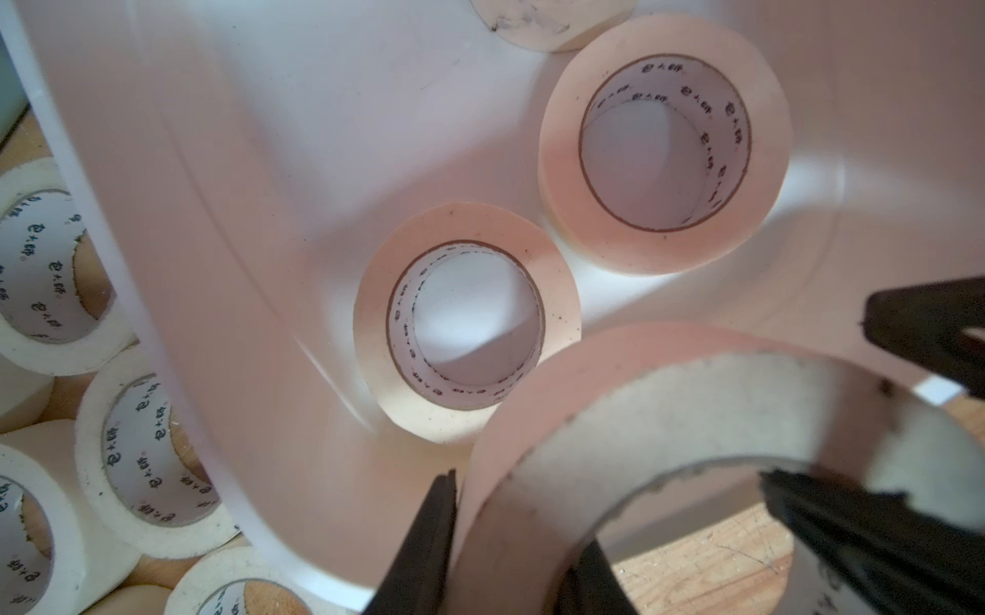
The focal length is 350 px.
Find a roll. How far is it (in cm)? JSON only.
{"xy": [672, 60], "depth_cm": 15.2}
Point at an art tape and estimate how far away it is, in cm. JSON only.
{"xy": [162, 509], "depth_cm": 19.6}
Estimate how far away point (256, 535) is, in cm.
12.3
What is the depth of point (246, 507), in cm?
12.3
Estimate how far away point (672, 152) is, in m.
0.177
